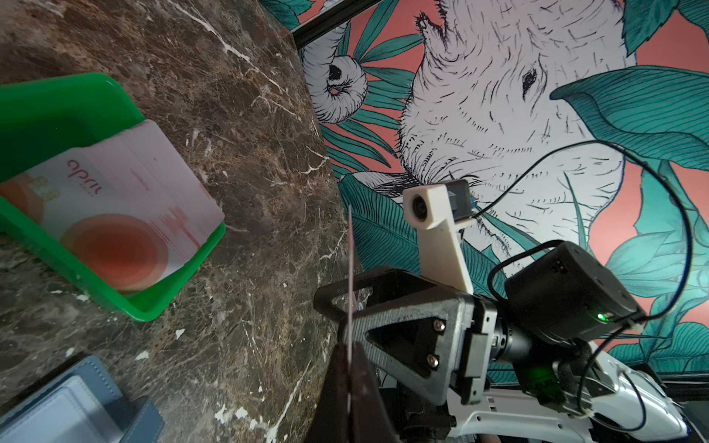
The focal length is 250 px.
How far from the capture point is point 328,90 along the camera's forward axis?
672mm

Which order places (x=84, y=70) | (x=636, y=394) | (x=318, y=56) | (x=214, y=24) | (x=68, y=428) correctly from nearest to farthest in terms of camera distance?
1. (x=68, y=428)
2. (x=84, y=70)
3. (x=636, y=394)
4. (x=214, y=24)
5. (x=318, y=56)

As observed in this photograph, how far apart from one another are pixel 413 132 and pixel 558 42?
32.0 centimetres

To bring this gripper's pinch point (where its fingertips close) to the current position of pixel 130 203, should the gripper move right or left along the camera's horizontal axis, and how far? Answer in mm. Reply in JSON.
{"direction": "left", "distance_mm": 132}

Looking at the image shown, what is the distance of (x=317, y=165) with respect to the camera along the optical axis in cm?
53.8

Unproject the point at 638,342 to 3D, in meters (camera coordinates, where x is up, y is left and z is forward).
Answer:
(-0.266, -0.652, 0.554)

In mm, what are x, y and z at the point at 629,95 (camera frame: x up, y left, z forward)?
(222, -558, 489)

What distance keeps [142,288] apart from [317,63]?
668 millimetres

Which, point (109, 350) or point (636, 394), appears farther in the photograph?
point (636, 394)

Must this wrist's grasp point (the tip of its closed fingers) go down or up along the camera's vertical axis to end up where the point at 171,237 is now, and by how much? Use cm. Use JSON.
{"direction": "up", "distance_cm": 3.6}

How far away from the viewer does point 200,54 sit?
301 millimetres

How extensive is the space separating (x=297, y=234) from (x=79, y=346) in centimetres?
27.1

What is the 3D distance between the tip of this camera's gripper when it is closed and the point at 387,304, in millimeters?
51

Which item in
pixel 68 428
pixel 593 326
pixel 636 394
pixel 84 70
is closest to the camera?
pixel 68 428

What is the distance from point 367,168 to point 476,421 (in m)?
0.523

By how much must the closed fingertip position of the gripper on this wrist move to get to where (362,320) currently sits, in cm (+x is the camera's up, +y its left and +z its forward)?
(-0.2, -0.8, 3.7)

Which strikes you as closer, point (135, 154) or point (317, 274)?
point (135, 154)

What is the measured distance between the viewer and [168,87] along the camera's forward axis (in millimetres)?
250

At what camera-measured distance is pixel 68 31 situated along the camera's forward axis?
0.600 feet

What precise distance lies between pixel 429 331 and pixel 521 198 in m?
0.565

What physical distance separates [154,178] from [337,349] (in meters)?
0.166

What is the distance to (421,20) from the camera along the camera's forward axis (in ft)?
1.877

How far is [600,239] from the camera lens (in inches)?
21.34

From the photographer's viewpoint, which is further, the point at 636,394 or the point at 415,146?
the point at 415,146

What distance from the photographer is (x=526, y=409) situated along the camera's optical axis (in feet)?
1.144

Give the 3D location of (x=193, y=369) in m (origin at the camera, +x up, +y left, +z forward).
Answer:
(-0.120, 0.128, 0.206)

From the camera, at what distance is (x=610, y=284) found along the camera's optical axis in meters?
0.160
